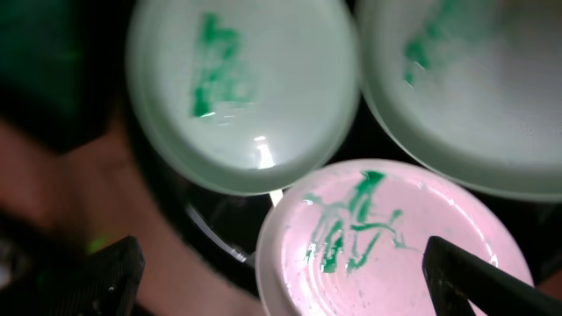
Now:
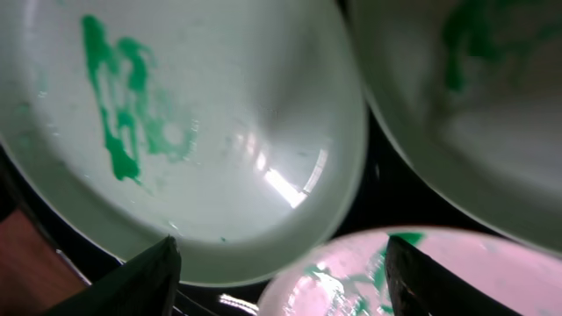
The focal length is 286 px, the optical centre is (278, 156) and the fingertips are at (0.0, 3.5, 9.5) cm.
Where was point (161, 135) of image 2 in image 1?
[233, 89]
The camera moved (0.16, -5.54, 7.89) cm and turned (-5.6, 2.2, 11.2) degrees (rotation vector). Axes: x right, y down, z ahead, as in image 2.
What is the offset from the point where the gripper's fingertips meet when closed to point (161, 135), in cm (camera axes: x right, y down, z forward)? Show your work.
Match in image 1: (233, 89)
Lens distortion: small
Without the rotation = (233, 89) rotated by (5.6, -2.2, -11.2) degrees = (205, 70)
Disparity in y = 70 - 135 = -65 px
Pixels from centre = 70 - 156 = -86 px
Depth = (focal length * move down - pixels from centre * move ahead) / disparity = (286 * (-5.54) - (-86) * 7.89) / (-65) = (-1584.44 - (-678.54)) / (-65) = -905.9 / (-65) = 13.9 cm
Right of the camera = (x - centre x) * depth / focal length = (161 - 278) * 13.9 / 286 = -5.7 cm
Down from the camera = (y - centre y) * depth / focal length = (135 - 156) * 13.9 / 286 = -1.0 cm
From the fingertips = (right, down, depth) - fingertips = (-5.7, -1.0, 13.9) - (0.0, 3.5, 9.5) = (-5.7, -4.5, 4.4) cm
If I closed now, would that point be between the fingertips? no
